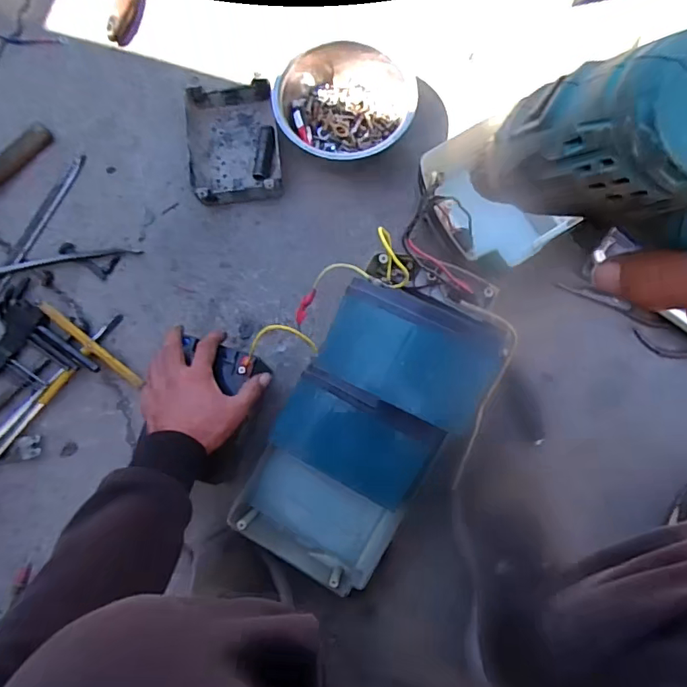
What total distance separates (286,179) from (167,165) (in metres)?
0.175

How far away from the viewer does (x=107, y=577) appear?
35.6 centimetres

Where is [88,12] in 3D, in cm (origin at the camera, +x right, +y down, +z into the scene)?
(-39.6, -51.4, 78.1)

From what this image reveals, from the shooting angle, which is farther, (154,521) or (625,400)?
(625,400)

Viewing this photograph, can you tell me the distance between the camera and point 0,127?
29.68 inches

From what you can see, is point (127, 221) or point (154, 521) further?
point (127, 221)

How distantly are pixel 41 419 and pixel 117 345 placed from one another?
13.0 centimetres

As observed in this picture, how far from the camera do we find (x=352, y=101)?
0.713 meters

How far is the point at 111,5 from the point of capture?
77.7 centimetres

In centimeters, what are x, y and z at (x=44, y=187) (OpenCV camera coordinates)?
(-42.6, -22.2, 71.6)

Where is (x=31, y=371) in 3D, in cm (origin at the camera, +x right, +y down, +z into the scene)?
(-40.5, 3.6, 65.4)

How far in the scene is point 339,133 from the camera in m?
0.705

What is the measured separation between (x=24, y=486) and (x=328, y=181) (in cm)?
56.6

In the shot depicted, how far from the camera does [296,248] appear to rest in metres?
0.693

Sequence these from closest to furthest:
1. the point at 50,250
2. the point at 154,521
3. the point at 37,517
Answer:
1. the point at 154,521
2. the point at 37,517
3. the point at 50,250

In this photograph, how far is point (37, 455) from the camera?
63.3 cm

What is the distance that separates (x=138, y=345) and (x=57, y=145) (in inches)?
13.25

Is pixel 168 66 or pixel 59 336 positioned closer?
pixel 59 336

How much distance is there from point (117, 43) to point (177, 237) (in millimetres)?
339

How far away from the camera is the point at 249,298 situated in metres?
0.681

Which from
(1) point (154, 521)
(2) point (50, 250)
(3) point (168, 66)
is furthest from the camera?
(3) point (168, 66)

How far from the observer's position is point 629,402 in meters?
0.647

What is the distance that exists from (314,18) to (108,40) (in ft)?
1.050
